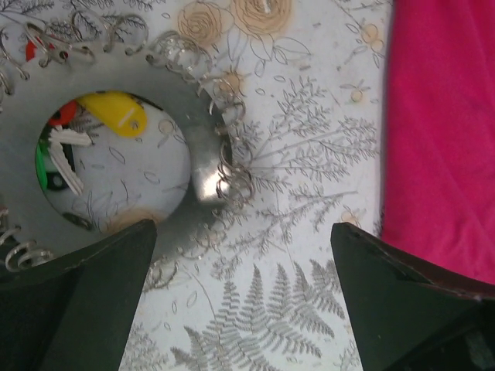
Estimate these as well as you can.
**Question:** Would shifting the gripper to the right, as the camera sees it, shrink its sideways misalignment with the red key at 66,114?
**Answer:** No.

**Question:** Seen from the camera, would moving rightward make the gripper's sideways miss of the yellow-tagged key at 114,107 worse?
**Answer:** Yes.

